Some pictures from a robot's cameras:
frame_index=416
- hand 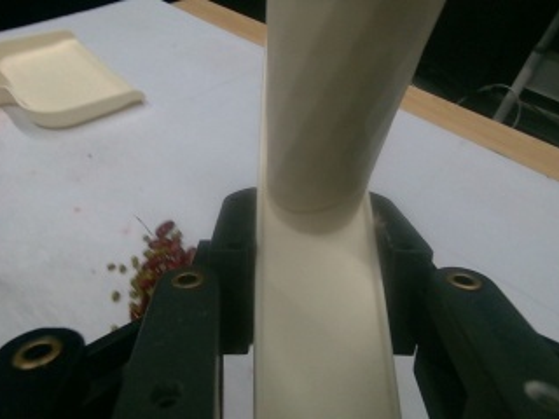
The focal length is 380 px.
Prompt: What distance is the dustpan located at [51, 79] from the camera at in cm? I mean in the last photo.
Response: 39.2 centimeters

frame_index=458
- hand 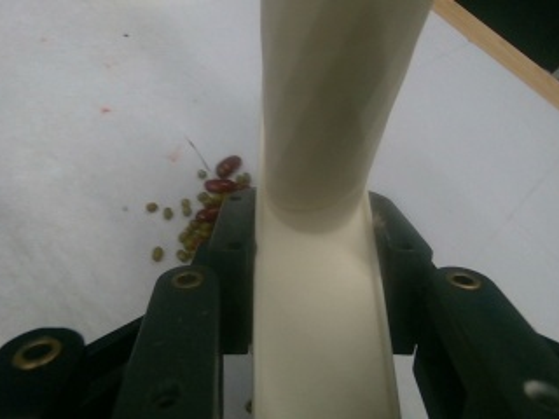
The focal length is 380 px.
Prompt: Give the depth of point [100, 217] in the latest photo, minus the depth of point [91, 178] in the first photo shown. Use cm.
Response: -13.7 centimeters

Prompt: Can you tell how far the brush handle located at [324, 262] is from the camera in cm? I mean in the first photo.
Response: 8.6 centimeters

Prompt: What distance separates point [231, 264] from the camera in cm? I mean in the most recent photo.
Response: 8.0 centimeters

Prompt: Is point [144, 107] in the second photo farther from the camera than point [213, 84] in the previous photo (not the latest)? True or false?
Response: false

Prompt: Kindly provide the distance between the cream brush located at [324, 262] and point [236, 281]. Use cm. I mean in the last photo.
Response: 2.0 centimeters

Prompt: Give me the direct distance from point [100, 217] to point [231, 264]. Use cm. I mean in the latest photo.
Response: 10.5 centimeters

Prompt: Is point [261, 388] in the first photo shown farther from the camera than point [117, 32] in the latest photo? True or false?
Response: false

